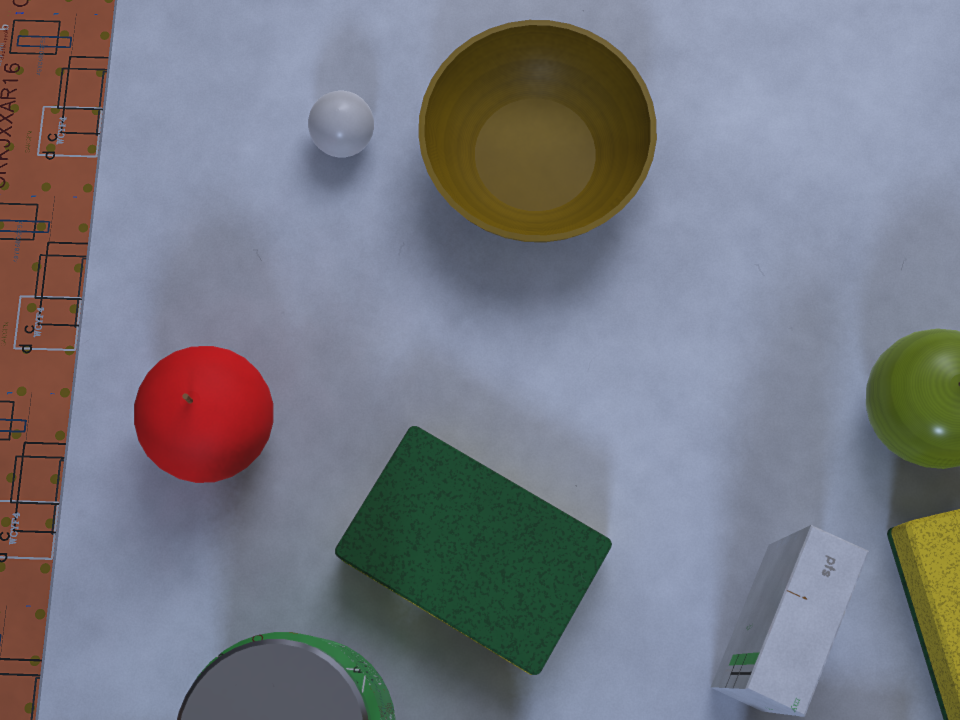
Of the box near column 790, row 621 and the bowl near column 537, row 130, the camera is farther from the bowl.
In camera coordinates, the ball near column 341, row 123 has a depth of 64.5cm.
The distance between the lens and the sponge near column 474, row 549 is 59.8cm.
